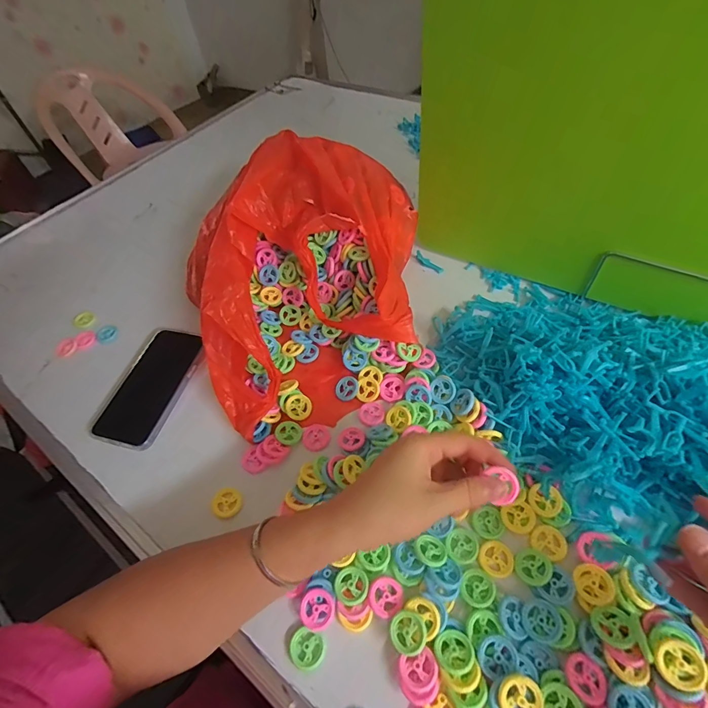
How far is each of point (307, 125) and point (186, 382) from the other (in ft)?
2.72

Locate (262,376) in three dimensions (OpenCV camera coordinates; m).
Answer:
(-0.110, 0.027, 0.459)

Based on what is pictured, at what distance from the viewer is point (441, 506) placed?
0.27 metres

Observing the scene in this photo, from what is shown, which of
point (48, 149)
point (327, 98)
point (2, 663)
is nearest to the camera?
point (2, 663)

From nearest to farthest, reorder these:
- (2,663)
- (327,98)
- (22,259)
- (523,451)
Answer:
1. (2,663)
2. (523,451)
3. (22,259)
4. (327,98)

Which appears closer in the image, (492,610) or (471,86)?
(492,610)

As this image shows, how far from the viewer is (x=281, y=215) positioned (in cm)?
52.7

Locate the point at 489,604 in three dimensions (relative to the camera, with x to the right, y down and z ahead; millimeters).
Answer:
(112, 207, 314)

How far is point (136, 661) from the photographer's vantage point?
0.27m

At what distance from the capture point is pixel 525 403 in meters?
0.38

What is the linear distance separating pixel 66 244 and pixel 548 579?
1045mm

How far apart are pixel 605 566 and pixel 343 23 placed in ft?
6.74

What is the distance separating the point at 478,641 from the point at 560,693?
6.0 centimetres

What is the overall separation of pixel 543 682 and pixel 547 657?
0.02 meters

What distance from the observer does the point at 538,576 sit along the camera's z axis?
322mm

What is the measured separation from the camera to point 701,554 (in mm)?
230

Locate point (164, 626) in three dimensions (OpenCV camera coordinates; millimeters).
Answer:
(-134, 193, 269)

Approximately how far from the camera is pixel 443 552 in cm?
34.0

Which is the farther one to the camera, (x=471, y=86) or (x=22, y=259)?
(x=22, y=259)

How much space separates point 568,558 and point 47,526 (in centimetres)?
125.6

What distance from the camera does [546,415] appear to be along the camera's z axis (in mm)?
376

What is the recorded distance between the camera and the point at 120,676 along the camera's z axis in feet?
0.89

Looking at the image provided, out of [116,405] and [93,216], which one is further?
[93,216]
